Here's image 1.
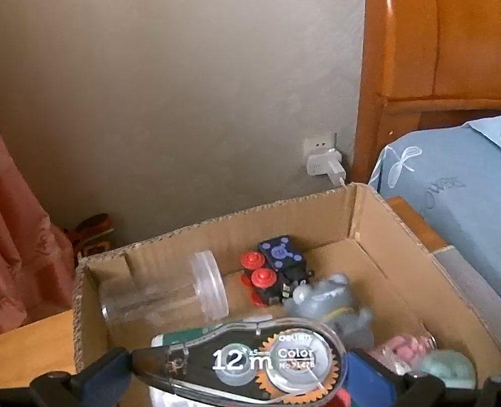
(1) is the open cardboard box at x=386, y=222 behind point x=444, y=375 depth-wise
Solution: yes
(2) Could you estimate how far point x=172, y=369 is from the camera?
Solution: roughly 13.3cm
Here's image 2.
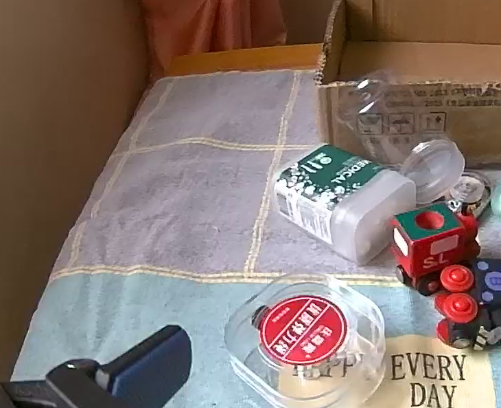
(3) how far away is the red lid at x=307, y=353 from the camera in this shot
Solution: roughly 24.0cm
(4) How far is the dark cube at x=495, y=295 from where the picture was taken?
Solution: roughly 25.6cm
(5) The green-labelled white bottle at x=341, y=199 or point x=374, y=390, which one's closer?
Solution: point x=374, y=390
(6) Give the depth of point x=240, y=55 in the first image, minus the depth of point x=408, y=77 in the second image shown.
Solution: 24.5cm
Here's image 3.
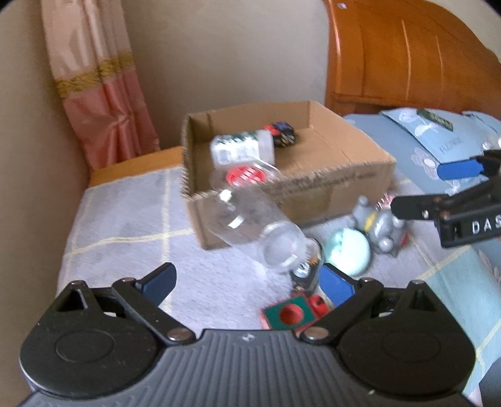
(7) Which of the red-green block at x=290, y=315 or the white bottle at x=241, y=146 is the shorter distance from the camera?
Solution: the red-green block
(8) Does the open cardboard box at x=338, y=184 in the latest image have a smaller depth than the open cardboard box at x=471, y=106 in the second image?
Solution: yes
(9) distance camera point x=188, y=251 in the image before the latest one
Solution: roughly 36.3cm
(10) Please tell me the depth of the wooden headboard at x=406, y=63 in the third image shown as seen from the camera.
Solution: roughly 64.6cm
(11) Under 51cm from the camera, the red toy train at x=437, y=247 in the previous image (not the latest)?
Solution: yes
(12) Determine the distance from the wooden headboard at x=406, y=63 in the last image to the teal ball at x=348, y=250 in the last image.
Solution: roughly 95.4cm
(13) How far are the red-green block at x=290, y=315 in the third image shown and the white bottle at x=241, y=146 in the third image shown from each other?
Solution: roughly 22.0cm
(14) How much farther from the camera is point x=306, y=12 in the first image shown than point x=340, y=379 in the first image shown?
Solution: roughly 57.9cm
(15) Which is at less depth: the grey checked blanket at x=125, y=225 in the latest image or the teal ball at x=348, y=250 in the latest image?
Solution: the teal ball
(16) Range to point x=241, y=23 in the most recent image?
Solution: roughly 65.5cm
